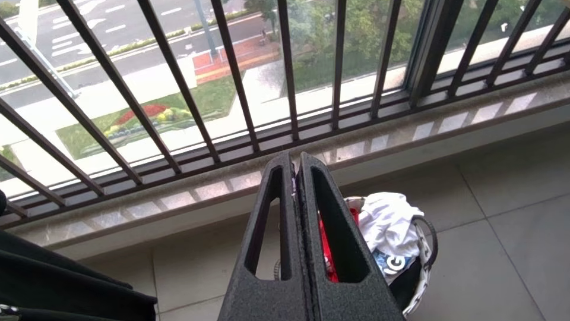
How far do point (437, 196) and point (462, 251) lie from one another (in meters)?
0.222

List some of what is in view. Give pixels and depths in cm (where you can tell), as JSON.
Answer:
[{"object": "white cloth", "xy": [385, 225], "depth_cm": 111.0}, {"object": "laundry basket", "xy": [423, 260]}]

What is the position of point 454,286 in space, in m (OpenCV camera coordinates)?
(0.585, 0.436, 1.362)

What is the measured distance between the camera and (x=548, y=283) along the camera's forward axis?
137.7cm

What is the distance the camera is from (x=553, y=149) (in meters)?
1.574

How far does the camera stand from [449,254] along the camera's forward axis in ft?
4.615

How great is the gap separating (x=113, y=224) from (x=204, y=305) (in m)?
0.438

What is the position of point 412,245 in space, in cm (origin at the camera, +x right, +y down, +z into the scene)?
(34.3, 23.0, 106.0)

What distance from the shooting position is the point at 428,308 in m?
1.333

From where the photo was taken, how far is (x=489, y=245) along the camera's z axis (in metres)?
1.418

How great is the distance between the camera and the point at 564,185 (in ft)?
4.968

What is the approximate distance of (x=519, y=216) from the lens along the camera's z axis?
4.815 feet

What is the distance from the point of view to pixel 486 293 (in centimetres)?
135.4
